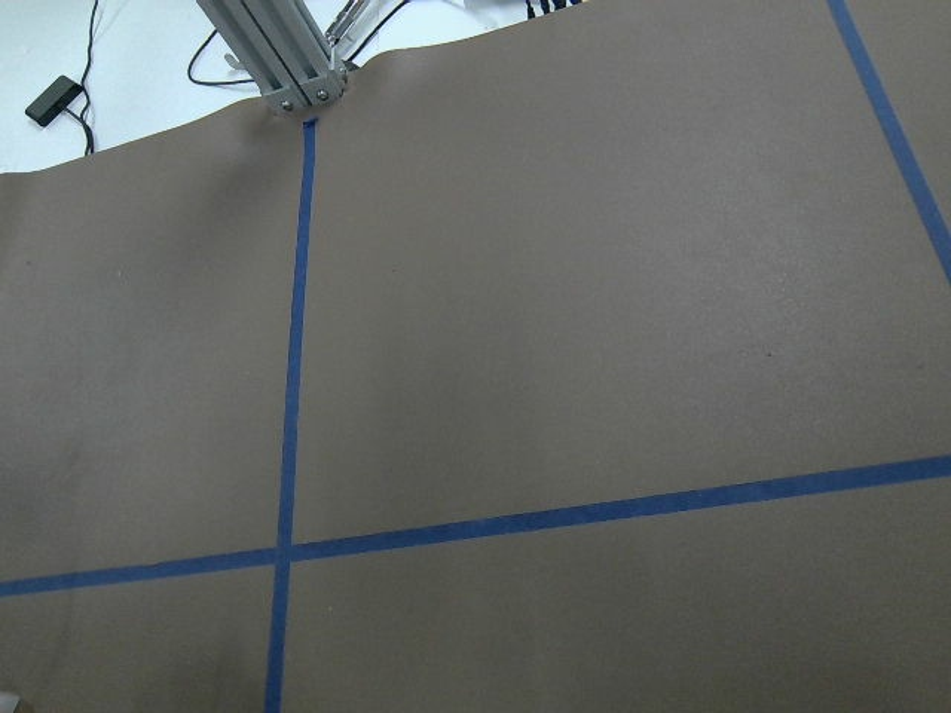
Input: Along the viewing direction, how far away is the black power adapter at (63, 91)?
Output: About 35.6 in
